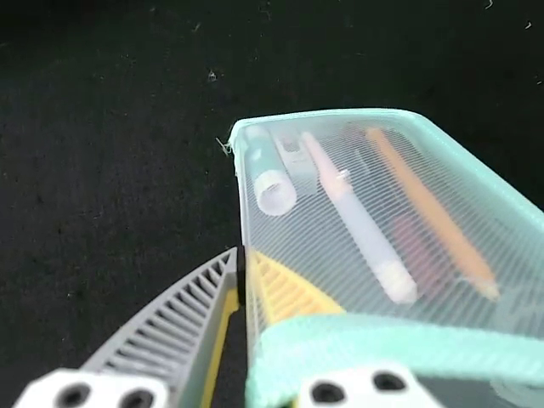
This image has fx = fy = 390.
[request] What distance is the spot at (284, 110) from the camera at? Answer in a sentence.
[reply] The z-distance from the camera to the spot at (284, 110) is 239 mm.
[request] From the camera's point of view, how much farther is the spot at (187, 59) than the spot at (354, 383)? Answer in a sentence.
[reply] The offset in depth of the spot at (187, 59) relative to the spot at (354, 383) is 175 mm.
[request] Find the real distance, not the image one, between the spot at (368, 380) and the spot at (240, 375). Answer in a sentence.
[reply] From the spot at (368, 380) to the spot at (240, 375) it is 161 mm.
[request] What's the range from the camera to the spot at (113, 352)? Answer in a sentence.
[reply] Relative to the camera, the spot at (113, 352) sits at a depth of 87 mm.
